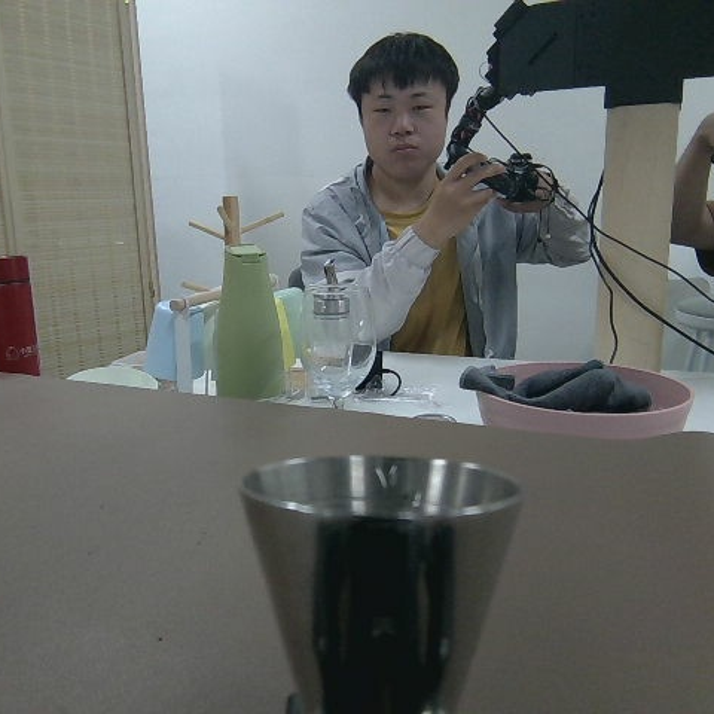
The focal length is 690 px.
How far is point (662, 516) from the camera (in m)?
0.376
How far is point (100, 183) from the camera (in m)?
1.822
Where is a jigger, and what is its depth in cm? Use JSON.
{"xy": [381, 549], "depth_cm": 11.8}
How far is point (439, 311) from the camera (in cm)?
127.4
